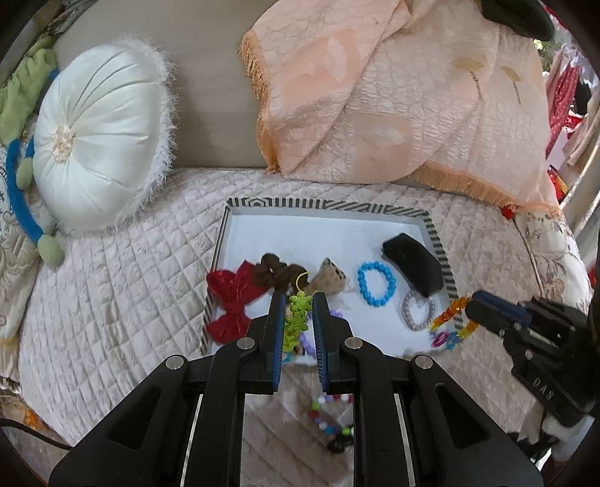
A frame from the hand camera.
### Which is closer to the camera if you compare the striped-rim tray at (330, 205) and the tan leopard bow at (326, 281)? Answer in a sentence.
I'd say the tan leopard bow.

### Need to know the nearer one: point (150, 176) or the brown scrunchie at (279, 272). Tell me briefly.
Closer: the brown scrunchie at (279, 272)

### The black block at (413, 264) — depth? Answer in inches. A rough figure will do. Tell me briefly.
Around 11 in.

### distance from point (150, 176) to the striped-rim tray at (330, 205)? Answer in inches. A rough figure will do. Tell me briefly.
About 12 in, straight-line.

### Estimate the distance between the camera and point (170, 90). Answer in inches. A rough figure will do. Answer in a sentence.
That's 11 in.

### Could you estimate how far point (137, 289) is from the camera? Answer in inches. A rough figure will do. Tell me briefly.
Around 11 in.

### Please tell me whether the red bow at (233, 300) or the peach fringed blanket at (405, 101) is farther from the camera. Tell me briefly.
The peach fringed blanket, I'd say.

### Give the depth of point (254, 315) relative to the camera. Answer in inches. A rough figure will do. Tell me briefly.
Estimated at 11 in.

